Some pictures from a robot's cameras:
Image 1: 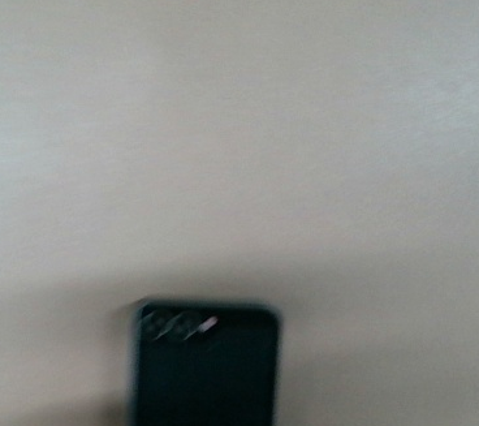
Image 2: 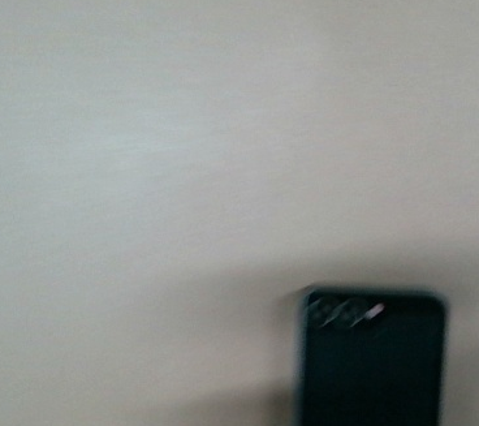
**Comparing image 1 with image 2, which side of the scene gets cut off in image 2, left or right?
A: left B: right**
B: right

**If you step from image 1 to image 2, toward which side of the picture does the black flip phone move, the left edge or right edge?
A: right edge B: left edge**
A: right edge

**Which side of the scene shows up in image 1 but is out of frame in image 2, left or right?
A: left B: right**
B: right

